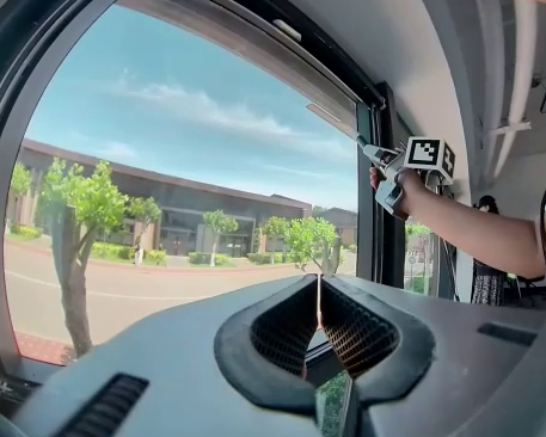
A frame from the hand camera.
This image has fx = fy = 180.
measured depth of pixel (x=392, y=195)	290 millimeters
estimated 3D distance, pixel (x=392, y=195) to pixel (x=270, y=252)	277 millimeters
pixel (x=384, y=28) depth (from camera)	283 millimeters
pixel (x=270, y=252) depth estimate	399 millimeters
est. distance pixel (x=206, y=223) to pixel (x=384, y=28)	708 millimeters
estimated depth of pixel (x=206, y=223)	333 millimeters
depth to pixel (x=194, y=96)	300 millimeters
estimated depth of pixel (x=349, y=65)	362 millimeters
